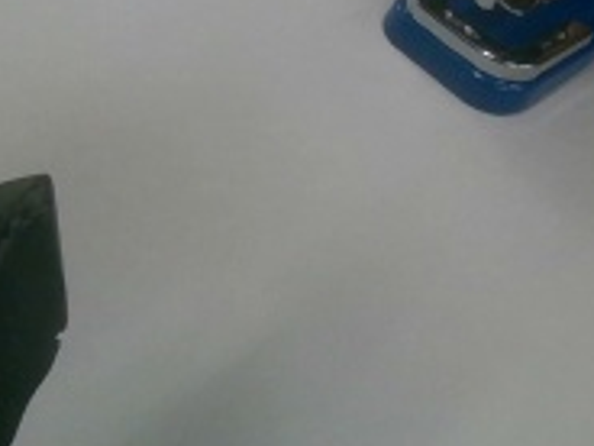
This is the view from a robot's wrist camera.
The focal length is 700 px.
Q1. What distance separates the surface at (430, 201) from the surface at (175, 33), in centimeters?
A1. 9.5cm.

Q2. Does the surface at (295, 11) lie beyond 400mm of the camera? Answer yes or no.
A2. No.

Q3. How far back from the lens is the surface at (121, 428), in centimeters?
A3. 14.5cm.

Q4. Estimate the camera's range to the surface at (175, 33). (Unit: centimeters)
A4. 21.8cm.

